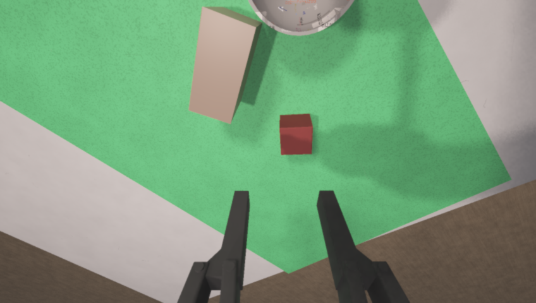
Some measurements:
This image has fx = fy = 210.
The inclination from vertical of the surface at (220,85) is 90 deg.
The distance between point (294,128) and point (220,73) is 0.094 m.
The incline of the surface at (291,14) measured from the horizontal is 54 deg.
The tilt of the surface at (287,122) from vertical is 0 deg.
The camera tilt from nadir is 34 deg.
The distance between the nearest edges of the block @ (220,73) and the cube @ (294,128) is 0.049 m.
